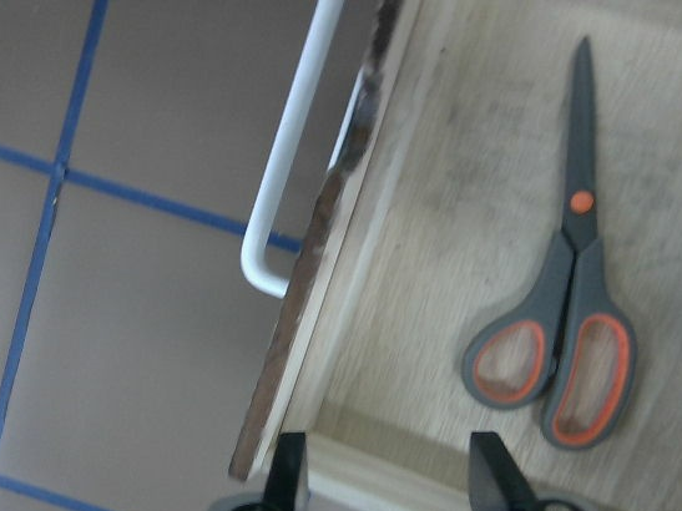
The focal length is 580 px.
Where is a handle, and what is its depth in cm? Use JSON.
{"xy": [586, 399], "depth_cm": 27.7}
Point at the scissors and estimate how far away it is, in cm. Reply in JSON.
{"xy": [565, 343], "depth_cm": 27.0}
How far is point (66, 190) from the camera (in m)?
0.427
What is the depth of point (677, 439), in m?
0.279
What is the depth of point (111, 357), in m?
0.430
